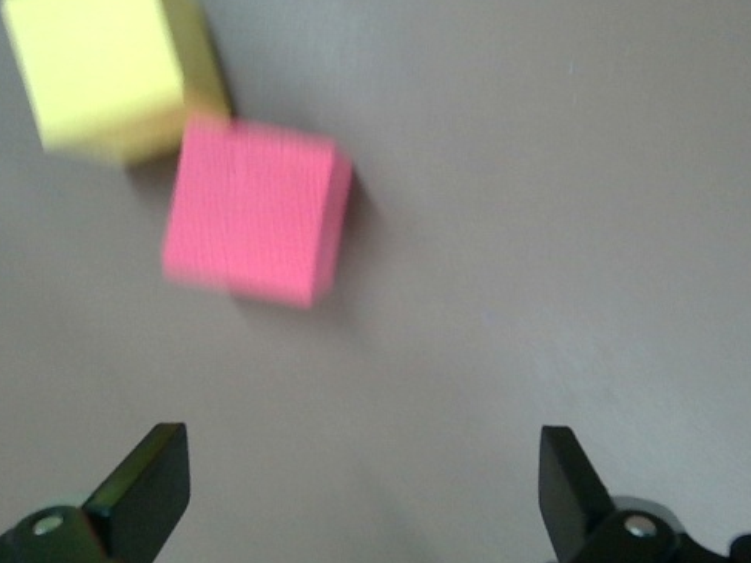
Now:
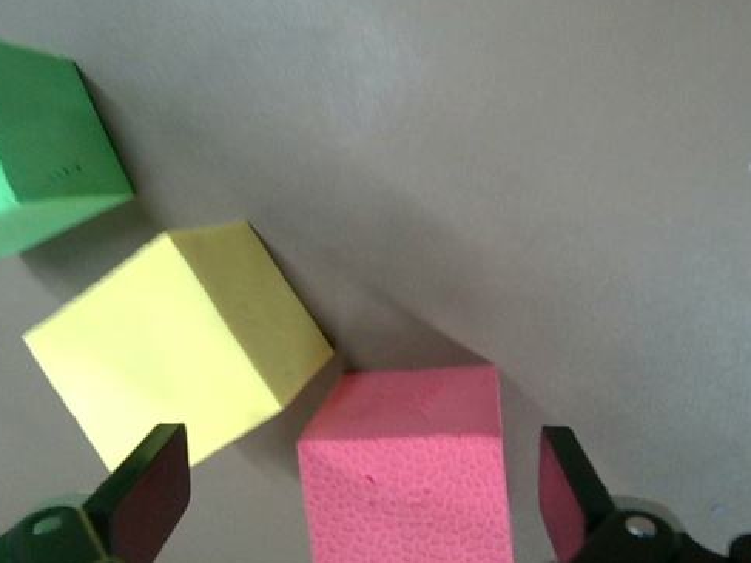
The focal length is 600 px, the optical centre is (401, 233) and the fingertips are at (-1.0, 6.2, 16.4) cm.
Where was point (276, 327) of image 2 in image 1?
[198, 66]
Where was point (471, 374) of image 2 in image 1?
[321, 138]
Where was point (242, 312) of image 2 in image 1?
[179, 32]
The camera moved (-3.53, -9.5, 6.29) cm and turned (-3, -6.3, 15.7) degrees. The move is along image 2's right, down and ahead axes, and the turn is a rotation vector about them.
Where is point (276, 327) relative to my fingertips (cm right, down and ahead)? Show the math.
Same point in image 1: (198, 66)
Lens distortion: small
Corrected for the turn = (198, 66) rotated by (3, 6.3, -15.7) degrees = (226, 90)
Parallax in y = 90 - 327 = -237 px
Pixels from centre = 90 - 233 = -143 px
Depth = (focal length * move down - pixels from centre * move ahead) / parallax = (600 * (-9.5) - (-143) * 6.29) / (-237) = (-5700 - (-899.47)) / (-237) = -4800.53 / (-237) = 20.3 cm
Right of the camera = (x - centre x) * depth / focal length = (276 - 401) * 20.3 / 600 = -4.2 cm
Down from the camera = (y - centre y) * depth / focal length = (327 - 233) * 20.3 / 600 = 3.2 cm
Offset = (right, down, depth) - fingertips = (-4.2, 3.2, 20.3) - (-1.0, 6.2, 16.4) = (-3.2, -3.0, 3.9) cm
Is that point where the fingertips would close? no
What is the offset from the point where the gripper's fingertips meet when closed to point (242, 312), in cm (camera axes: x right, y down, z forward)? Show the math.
Same point in image 1: (179, 32)
Lens distortion: small
Corrected for the turn = (179, 32) rotated by (3, 6.3, -15.7) degrees = (199, 63)
Parallax in y = 63 - 312 = -249 px
Pixels from centre = 63 - 233 = -170 px
Depth = (focal length * move down - pixels from centre * move ahead) / parallax = (600 * (-9.5) - (-170) * 6.29) / (-249) = (-5700 - (-1069.3)) / (-249) = -4630.7 / (-249) = 18.6 cm
Right of the camera = (x - centre x) * depth / focal length = (242 - 401) * 18.6 / 600 = -4.9 cm
Down from the camera = (y - centre y) * depth / focal length = (312 - 233) * 18.6 / 600 = 2.4 cm
Offset = (right, down, depth) - fingertips = (-4.9, 2.4, 18.6) - (-1.0, 6.2, 16.4) = (-3.9, -3.8, 2.2) cm
Is that point where the fingertips would close? no
